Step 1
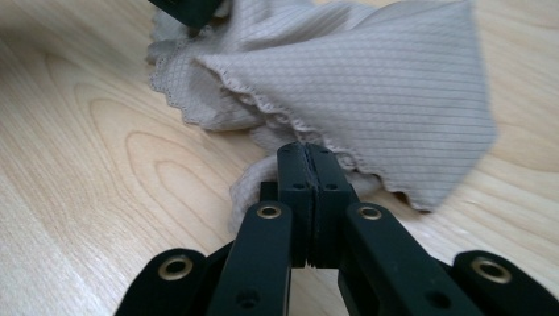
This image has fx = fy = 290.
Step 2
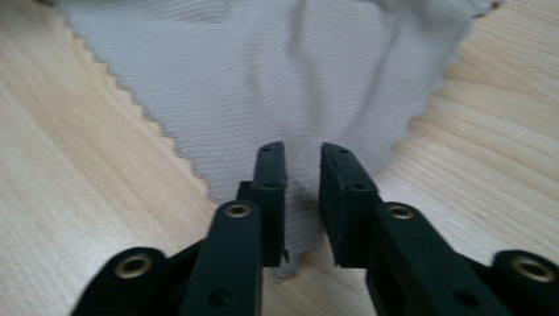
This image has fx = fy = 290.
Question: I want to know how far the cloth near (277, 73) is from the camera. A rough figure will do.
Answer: roughly 14 centimeters

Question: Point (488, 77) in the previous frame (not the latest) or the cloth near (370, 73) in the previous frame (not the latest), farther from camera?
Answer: point (488, 77) in the previous frame (not the latest)

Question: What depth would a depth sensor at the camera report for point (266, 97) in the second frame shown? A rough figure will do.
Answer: roughly 13 centimeters

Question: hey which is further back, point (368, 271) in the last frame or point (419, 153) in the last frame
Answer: point (419, 153) in the last frame

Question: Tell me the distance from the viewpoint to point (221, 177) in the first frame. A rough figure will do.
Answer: roughly 12 centimeters

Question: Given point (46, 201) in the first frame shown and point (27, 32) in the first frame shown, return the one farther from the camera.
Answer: point (27, 32) in the first frame shown

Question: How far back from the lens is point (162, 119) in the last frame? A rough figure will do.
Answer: roughly 13 centimeters

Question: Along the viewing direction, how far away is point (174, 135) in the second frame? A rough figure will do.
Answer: roughly 13 centimeters

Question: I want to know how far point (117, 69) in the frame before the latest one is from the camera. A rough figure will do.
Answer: roughly 15 centimeters

